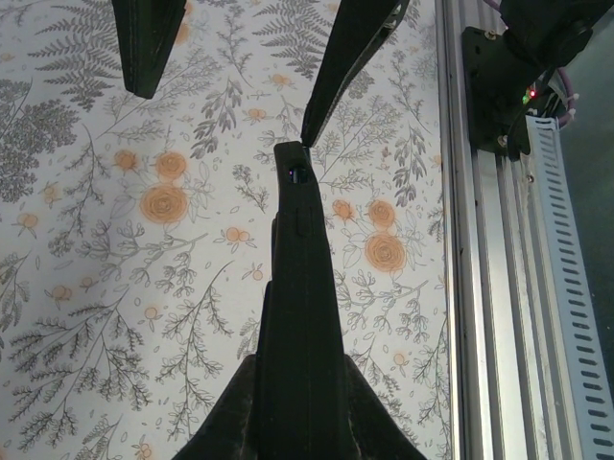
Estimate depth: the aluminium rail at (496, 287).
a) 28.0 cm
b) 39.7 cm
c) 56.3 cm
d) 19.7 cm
b) 39.7 cm
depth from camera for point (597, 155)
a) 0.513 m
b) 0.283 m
a) 0.513 m
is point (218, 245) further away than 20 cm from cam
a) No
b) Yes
b) Yes
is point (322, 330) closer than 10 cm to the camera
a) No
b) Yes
b) Yes
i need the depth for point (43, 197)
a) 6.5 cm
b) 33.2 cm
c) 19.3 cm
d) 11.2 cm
b) 33.2 cm
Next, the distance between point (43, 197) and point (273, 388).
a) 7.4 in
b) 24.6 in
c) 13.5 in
c) 13.5 in
